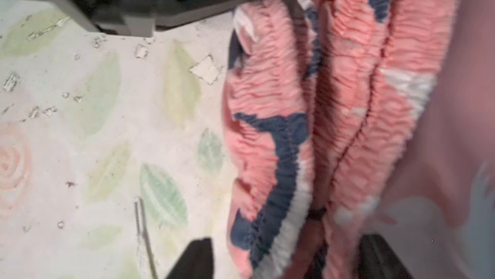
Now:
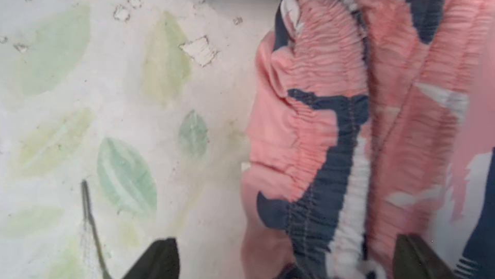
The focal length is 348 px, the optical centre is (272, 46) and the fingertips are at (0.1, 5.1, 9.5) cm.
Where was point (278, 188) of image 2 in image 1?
[245, 208]
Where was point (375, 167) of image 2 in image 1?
[332, 181]
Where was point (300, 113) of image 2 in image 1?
[246, 136]
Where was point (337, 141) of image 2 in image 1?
[277, 165]
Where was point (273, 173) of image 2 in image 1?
[243, 193]
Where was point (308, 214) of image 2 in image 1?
[257, 237]
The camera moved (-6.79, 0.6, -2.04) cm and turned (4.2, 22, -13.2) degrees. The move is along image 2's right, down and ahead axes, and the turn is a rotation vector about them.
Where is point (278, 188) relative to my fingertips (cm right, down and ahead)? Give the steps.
In image 1: (245, 208)
Lens distortion: small
Without the rotation = (245, 208) rotated by (-4.2, -22, 13.2) degrees = (47, 236)
Parallax in x = 47 - 278 = -231 px
Pixels from centre = 47 - 272 = -225 px
Depth = (focal length * move right - pixels from centre * move ahead) / parallax = (348 * (-6.79) - (-225) * (-2.04)) / (-231) = (-2362.92 - 459) / (-231) = -2821.92 / (-231) = 12.2 cm
Right of the camera ≈ 0.2 cm
Down from the camera ≈ 4.6 cm
From the fingertips = (right, down, depth) - fingertips = (0.2, 4.6, 12.2) - (0.1, 5.1, 9.5) = (0.1, -0.5, 2.7) cm
Between the fingers? no
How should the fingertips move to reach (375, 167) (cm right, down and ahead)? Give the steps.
In image 1: (332, 181)
Lens distortion: small
Without the rotation = (332, 181) rotated by (-4.2, -22, 13.2) degrees = (160, 210)
Parallax in x = 160 - 375 = -215 px
Pixels from centre = 160 - 272 = -112 px
Depth = (focal length * move right - pixels from centre * move ahead) / parallax = (348 * (-6.79) - (-112) * (-2.04)) / (-215) = (-2362.92 - 228.48) / (-215) = -2591.4 / (-215) = 12.1 cm
Right of the camera ≈ 3.5 cm
Down from the camera ≈ 3.9 cm
From the fingertips = (right, down, depth) - fingertips = (3.5, 3.9, 12.1) - (0.1, 5.1, 9.5) = (3.4, -1.2, 2.6) cm
Between the fingers? no
